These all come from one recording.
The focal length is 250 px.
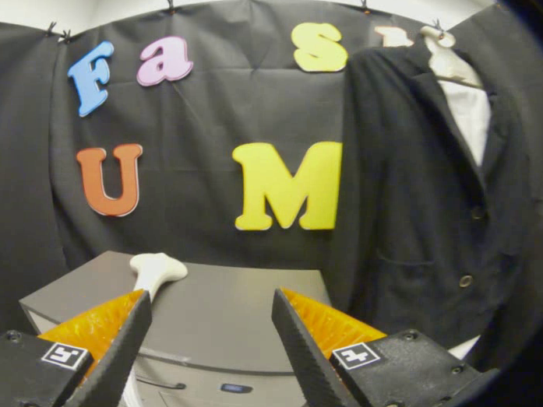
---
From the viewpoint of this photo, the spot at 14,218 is 557 mm away.
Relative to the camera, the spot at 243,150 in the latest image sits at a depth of 788 mm.
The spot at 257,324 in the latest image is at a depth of 351 mm.
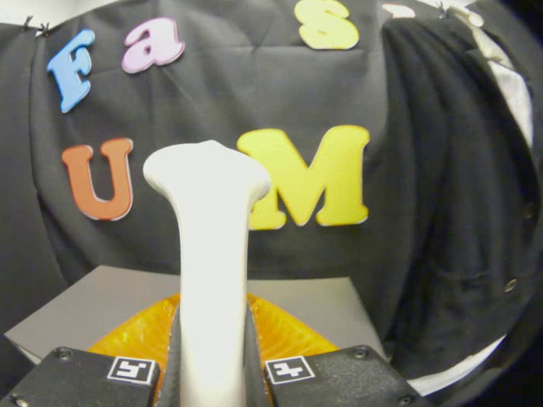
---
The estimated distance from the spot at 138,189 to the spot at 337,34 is 848 mm.
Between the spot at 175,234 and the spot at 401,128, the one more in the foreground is the spot at 401,128.
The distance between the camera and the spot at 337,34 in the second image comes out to 577 mm.
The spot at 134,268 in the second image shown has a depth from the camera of 768 mm.
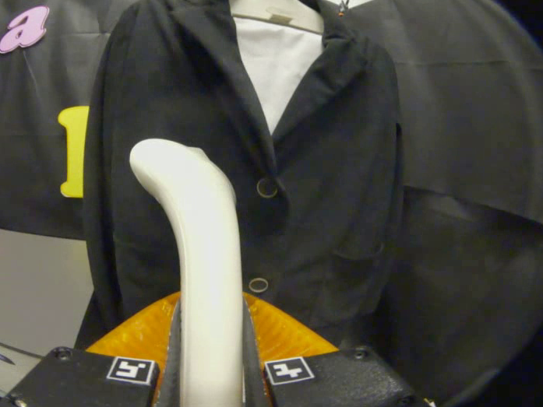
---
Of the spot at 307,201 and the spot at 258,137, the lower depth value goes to the spot at 258,137.
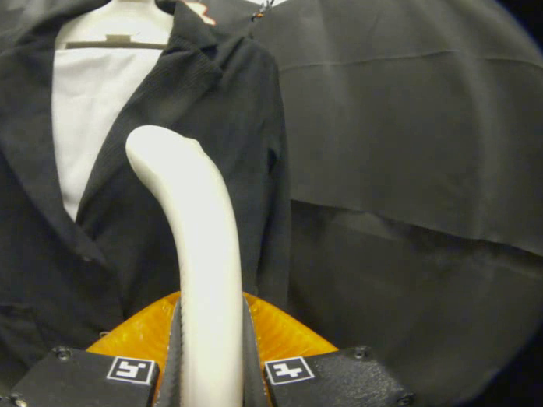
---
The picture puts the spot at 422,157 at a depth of 381 mm.
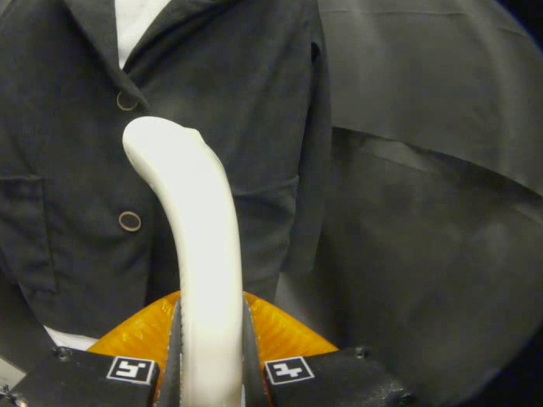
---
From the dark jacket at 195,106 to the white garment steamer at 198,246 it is 149 mm.
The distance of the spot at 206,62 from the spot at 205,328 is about 227 mm.
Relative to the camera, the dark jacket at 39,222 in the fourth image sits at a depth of 143 mm.
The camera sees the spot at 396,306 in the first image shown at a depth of 321 mm.
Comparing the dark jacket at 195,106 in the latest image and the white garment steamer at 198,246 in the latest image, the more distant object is the dark jacket.
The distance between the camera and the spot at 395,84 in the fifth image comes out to 407 mm.
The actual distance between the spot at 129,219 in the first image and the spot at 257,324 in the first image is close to 715 mm.
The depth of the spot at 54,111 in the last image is 134 mm.
